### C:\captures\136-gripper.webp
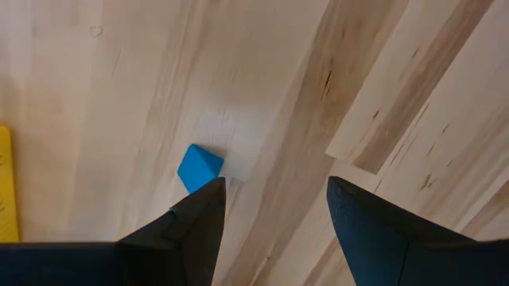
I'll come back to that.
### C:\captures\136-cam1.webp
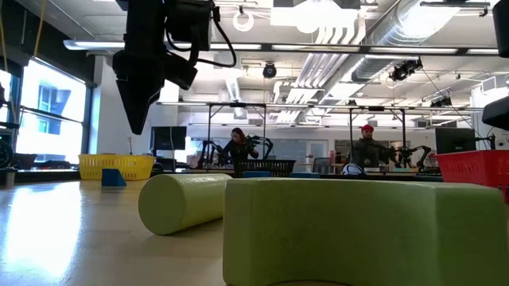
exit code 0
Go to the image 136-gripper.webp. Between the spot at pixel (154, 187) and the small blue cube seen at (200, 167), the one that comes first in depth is the small blue cube seen at (200, 167).
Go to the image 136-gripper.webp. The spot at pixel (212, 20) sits 165 millimeters from the camera.
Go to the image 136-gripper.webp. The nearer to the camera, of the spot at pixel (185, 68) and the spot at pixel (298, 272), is the spot at pixel (185, 68).
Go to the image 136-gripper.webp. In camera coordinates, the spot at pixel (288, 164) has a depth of 198 millimeters.
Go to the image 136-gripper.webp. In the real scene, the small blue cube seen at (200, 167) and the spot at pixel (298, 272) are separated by 137 millimeters, point to point.
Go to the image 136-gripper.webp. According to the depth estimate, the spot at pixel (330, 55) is 168 millimeters from the camera.
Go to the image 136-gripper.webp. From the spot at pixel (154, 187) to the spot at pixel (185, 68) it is 101 millimeters.
